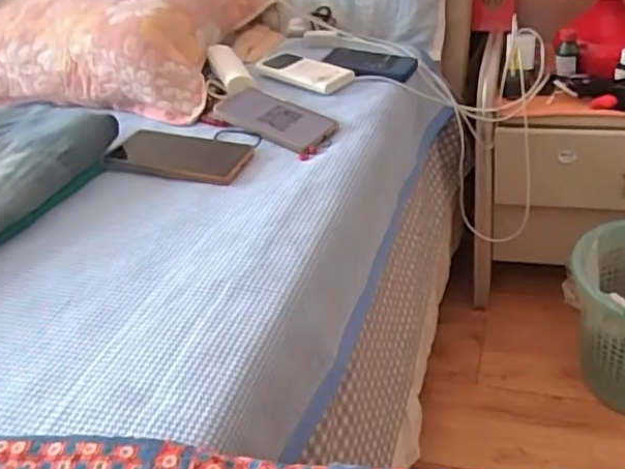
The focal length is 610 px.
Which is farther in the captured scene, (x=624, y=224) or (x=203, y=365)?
(x=624, y=224)

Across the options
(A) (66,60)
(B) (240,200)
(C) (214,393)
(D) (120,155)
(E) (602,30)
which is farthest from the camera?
(E) (602,30)

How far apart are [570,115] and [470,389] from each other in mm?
490

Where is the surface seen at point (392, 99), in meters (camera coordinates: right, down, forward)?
(0.117, -0.195, 0.857)

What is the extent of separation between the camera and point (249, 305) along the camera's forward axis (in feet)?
1.80

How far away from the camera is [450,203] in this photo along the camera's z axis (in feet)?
3.46

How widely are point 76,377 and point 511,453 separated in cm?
68.1

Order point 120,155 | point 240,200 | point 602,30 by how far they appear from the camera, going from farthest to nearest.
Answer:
1. point 602,30
2. point 120,155
3. point 240,200

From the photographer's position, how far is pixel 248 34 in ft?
3.48

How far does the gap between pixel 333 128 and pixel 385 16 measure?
362 mm

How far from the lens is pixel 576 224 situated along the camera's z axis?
101.4cm

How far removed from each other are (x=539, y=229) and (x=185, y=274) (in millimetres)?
681

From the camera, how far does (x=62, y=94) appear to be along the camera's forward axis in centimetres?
91.3

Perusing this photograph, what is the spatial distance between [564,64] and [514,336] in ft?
1.65

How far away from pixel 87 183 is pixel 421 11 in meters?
0.61

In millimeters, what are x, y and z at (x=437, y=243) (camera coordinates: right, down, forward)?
(209, 14, 993)

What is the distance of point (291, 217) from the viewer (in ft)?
2.12

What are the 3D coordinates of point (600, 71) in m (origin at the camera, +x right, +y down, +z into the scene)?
(0.520, -0.293, 1.021)

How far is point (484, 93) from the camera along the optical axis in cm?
105.8

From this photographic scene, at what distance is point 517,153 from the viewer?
963 mm

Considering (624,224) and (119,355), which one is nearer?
(119,355)

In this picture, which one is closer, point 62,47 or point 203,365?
point 203,365

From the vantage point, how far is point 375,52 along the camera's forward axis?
0.96 metres
